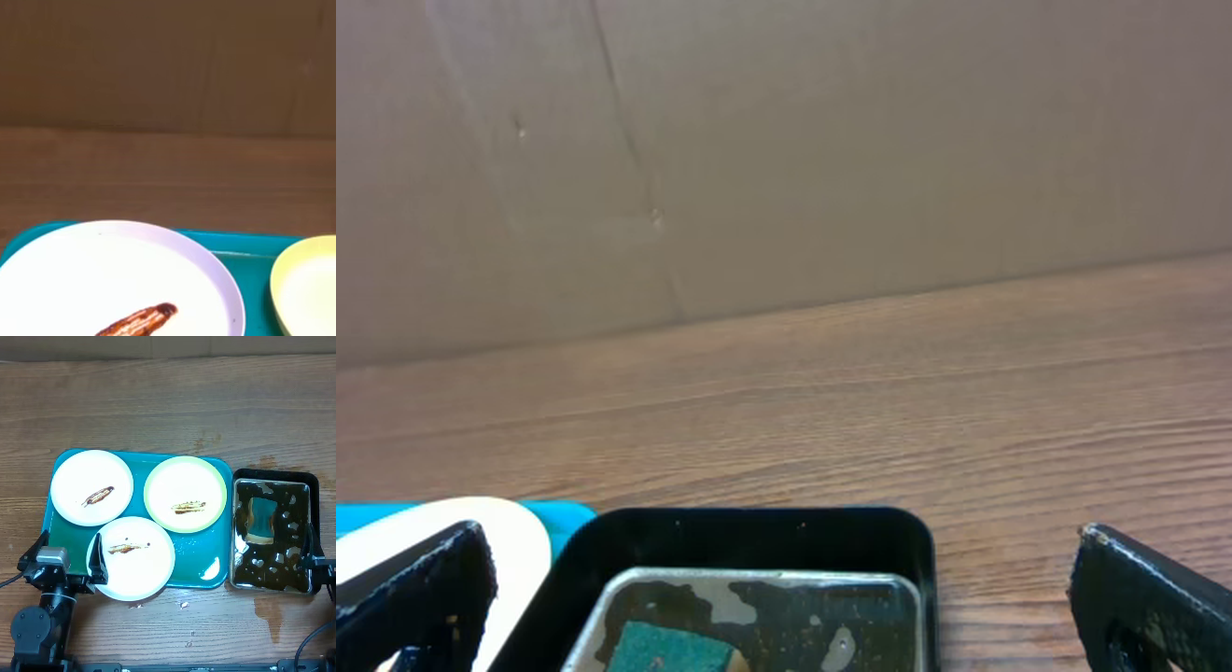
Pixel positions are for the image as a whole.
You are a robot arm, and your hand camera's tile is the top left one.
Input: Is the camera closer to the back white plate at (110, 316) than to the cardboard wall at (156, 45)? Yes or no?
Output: Yes.
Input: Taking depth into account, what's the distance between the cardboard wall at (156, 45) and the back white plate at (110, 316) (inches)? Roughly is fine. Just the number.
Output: 15
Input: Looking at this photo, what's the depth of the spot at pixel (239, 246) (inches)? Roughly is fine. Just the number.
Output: 15
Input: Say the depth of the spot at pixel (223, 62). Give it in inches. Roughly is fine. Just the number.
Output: 23
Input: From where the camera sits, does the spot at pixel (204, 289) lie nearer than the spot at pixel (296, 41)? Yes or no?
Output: Yes.
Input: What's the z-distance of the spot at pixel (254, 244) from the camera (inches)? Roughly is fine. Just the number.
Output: 15
